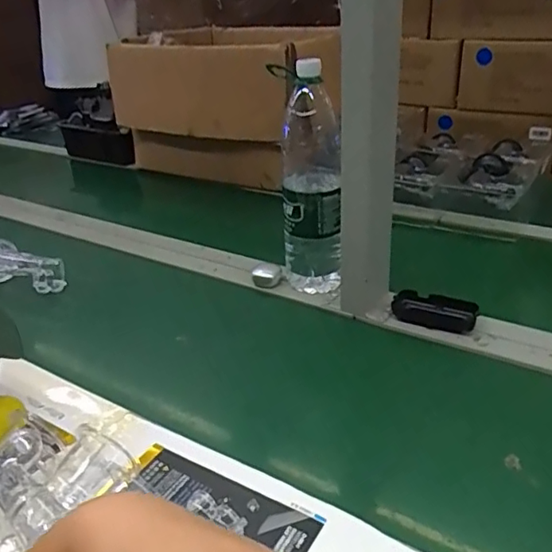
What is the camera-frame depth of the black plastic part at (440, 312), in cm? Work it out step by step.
Edges: (391, 302), (476, 320)
True size across the view ≈ 12.0 cm
Size in pixels = √((476 - 391)² + (320 - 302)²) = 87 px
Focal length ≈ 550 px
Depth = focal length · true size / size in pixels = 550 · 12.0 / 87 = 75.9 cm
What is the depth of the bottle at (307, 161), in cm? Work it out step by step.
Edges: (311, 57), (310, 293)
True size across the view ≈ 34.1 cm
Size in pixels = √((311 - 310)² + (293 - 57)²) = 236 px
Depth = focal length · true size / size in pixels = 550 · 34.1 / 236 = 79.5 cm
